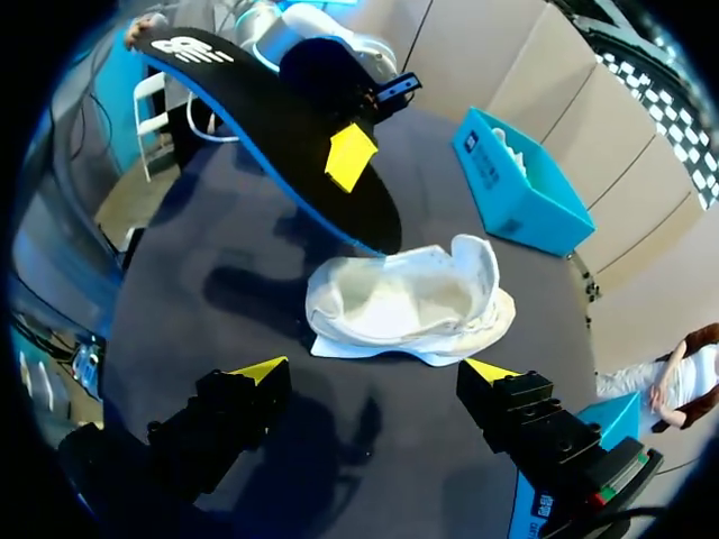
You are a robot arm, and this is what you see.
(1) Where along the depth axis is the insole at [282, 125], counting from the camera, in centimeters? Leave out the unit.
Solution: 9.7
(2) Pixel [569, 329] closer than the shoe at [410, 297]?
Solution: no
(3) farther from camera: pixel [319, 359] than pixel [337, 337]?
Solution: yes
(4) Looking at this photo, what's the depth of pixel [546, 180], in centimeters? Leave out the unit.
Solution: 54.3
(5) Which of pixel [555, 390] and pixel [451, 301] is the camera farther from?
Solution: pixel [555, 390]
(6) The shoe at [410, 297] from the insole at [282, 125], distance, in centimeters? Leave out the unit.
Solution: 22.9
